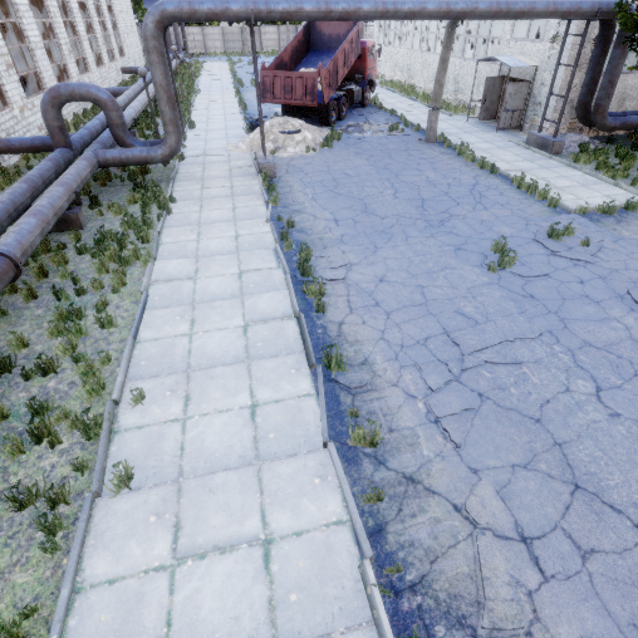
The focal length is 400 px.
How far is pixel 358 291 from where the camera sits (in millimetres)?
8678

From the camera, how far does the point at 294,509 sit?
16.6ft

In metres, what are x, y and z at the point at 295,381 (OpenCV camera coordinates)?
(-0.37, 0.99, 6.71)

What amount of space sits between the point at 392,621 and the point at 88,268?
9.38 meters

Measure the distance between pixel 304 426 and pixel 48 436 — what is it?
3482 millimetres

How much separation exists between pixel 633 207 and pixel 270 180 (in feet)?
37.2

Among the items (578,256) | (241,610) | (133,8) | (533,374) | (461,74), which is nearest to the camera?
(241,610)

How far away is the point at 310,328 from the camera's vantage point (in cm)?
776

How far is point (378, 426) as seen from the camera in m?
5.96

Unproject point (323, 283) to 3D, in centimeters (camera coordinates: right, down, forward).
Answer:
(11, -82, 887)

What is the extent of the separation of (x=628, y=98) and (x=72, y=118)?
1162 inches

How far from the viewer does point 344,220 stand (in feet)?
38.0

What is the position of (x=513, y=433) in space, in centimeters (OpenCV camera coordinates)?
(278, 162, 577)

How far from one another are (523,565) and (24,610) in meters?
5.20

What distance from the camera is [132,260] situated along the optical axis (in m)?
9.70

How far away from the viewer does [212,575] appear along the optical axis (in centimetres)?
455

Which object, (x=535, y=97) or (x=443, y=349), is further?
(x=535, y=97)

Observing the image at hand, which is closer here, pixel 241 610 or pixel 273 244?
pixel 241 610

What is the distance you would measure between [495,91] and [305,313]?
20.0 m

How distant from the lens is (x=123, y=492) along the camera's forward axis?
17.5 feet

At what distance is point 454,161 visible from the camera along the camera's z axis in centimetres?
1590

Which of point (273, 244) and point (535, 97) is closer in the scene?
point (273, 244)

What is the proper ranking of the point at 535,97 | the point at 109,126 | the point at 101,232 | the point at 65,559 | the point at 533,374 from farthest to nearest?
the point at 535,97 → the point at 109,126 → the point at 101,232 → the point at 533,374 → the point at 65,559
